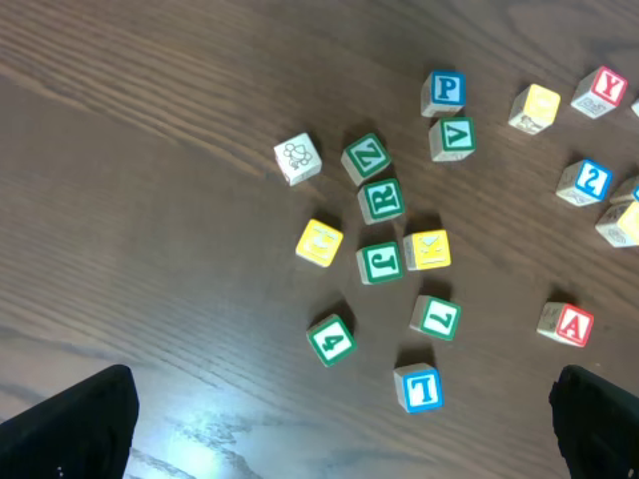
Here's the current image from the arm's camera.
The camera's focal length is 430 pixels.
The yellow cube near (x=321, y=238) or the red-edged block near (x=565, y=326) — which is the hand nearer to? the yellow cube
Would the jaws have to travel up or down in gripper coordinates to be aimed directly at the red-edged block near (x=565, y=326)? down
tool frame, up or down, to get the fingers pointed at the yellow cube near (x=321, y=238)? down
